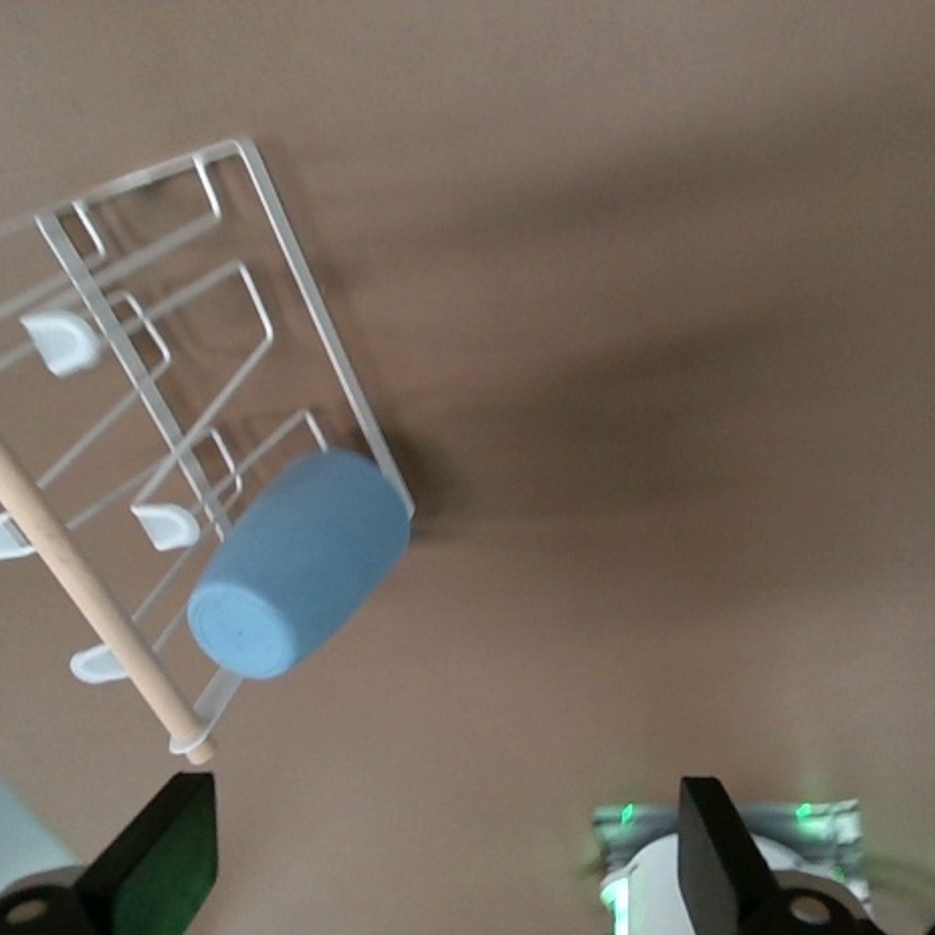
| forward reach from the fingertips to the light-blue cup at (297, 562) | 18.8 centimeters |
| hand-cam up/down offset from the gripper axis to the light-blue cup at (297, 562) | up by 1.5 centimeters |
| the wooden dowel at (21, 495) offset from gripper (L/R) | left by 17.2 centimeters |
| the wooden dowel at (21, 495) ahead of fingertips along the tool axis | 13.5 centimeters |
